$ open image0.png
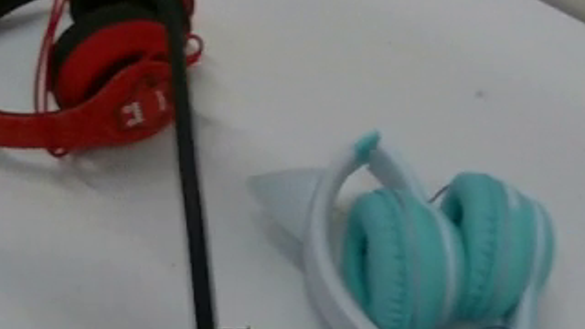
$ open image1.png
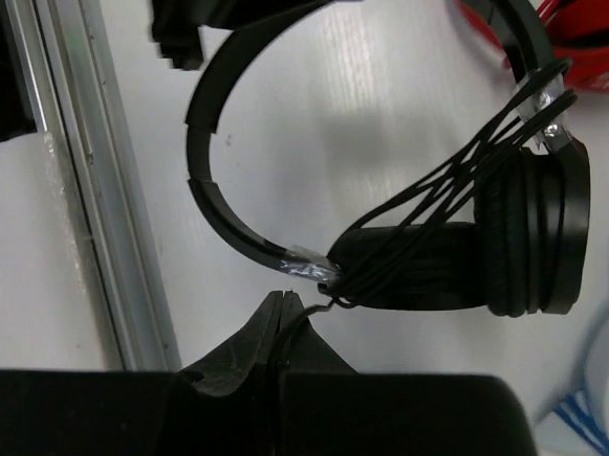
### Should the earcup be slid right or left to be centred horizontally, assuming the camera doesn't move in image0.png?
Right.

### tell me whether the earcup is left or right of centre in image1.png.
Right.

